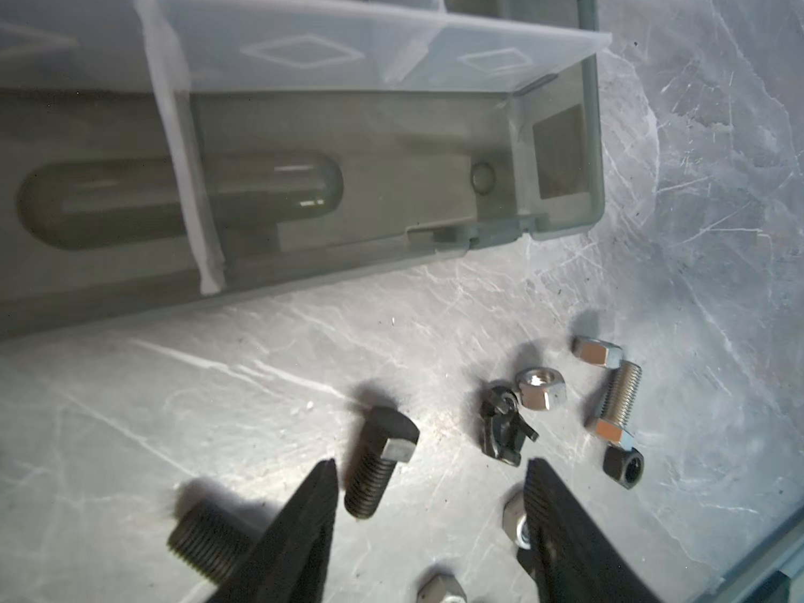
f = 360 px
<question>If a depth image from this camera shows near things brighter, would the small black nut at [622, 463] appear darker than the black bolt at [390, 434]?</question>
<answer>yes</answer>
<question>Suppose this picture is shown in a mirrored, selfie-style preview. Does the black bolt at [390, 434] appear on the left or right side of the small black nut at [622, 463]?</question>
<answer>right</answer>
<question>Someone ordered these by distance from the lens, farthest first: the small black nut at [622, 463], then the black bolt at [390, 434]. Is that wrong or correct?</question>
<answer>correct</answer>
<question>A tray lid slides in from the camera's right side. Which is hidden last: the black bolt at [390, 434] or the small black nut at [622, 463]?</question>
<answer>the black bolt</answer>
